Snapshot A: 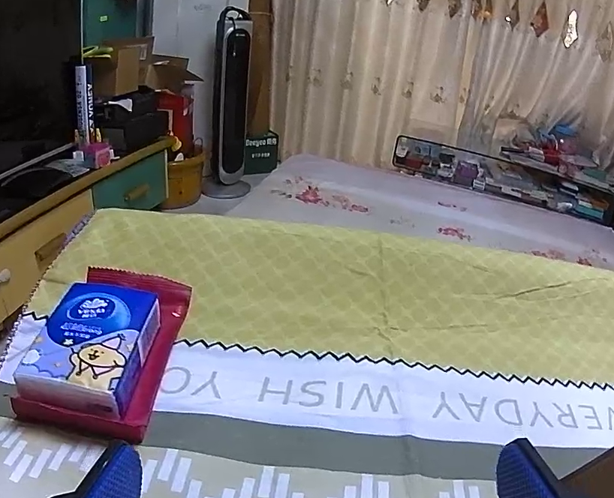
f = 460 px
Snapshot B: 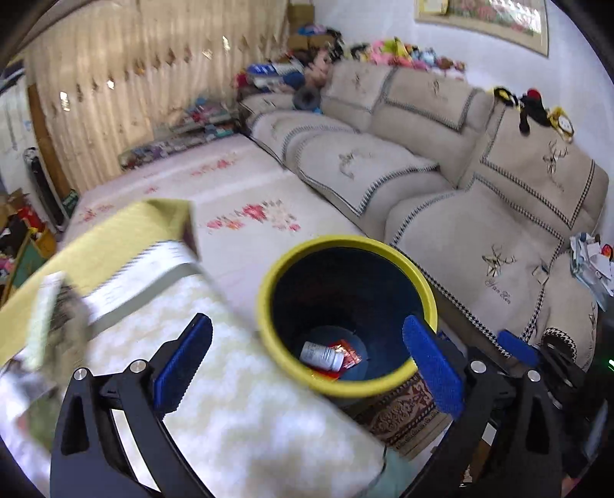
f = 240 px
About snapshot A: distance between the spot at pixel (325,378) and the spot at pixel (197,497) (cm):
9.0
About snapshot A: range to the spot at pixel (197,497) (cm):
15.7
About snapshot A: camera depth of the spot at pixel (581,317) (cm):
27.9
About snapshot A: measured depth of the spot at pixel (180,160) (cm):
210.4
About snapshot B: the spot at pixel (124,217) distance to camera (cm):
28.4
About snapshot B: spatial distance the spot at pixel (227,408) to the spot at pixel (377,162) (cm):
102.9
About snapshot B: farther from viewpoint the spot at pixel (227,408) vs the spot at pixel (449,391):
spot at pixel (227,408)
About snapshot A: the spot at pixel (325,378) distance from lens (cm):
22.3
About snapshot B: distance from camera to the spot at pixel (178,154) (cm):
183.8
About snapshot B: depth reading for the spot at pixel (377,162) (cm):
95.4
